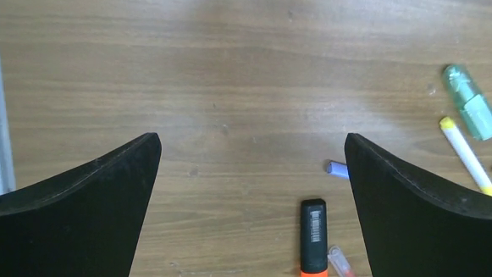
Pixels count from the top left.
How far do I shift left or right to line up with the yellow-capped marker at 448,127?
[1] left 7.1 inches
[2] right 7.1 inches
2

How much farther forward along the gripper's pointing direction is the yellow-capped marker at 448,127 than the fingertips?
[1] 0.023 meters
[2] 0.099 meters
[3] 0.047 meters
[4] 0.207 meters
2

